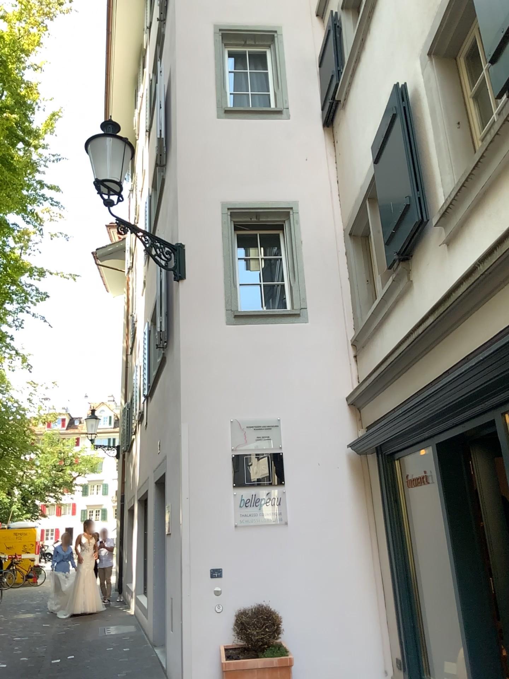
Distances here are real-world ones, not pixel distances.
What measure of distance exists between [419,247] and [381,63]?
1778mm

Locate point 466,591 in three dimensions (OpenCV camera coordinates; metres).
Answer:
(1.41, 1.69, 3.78)

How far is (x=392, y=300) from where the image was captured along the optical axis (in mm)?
4555

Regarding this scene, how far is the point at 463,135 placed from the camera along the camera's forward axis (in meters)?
3.51

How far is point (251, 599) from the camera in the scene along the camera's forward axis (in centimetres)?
493

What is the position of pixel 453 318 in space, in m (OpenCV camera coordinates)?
(1.20, -0.12, 3.44)

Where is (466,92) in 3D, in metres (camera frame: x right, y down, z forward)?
(1.30, -1.50, 3.48)

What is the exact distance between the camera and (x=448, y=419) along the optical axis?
11.7 feet

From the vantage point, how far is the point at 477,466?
3.95m

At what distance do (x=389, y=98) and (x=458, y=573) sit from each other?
342cm

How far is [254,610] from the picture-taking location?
181 inches

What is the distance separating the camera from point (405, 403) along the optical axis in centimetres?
381

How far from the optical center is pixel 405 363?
4.18 m

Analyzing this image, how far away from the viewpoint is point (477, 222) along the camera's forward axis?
3045mm
